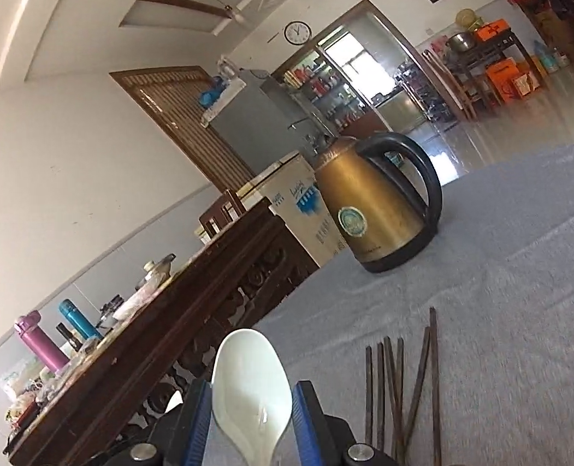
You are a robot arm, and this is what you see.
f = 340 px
For pixel (69, 186) versus pixel (492, 140), the deeper object is pixel (492, 140).
From where the picture was taken, pixel (46, 320) is about 1.2 m away.
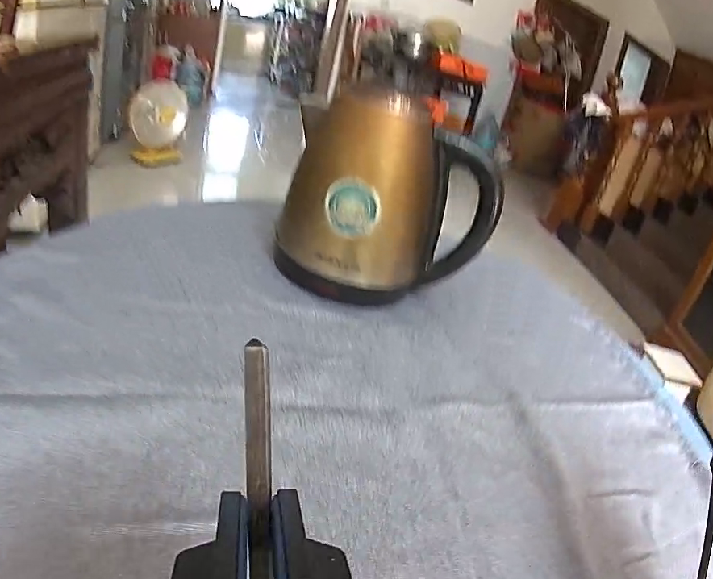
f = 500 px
For pixel (198, 6) versus pixel (467, 500), the deeper object is pixel (198, 6).
From where the picture was taken, pixel (130, 402) is about 0.3 m away.
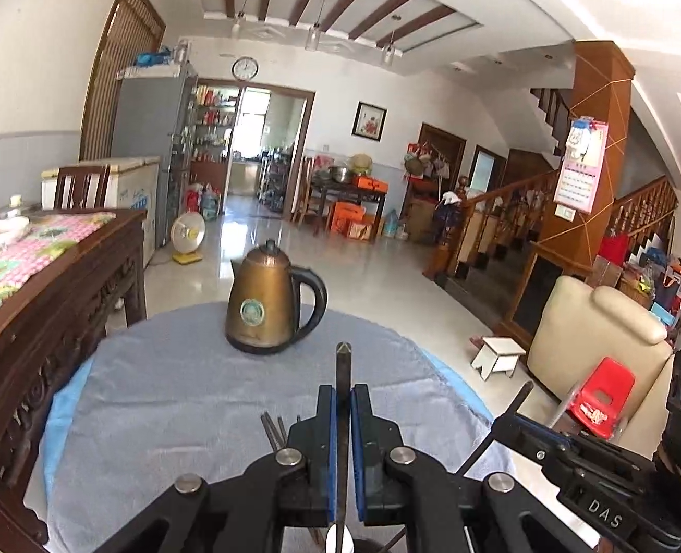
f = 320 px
For pixel (450, 130) versus pixel (84, 405), the deeper object is pixel (450, 130).
From where the picture was taken, pixel (492, 107) is about 4.7 m away.
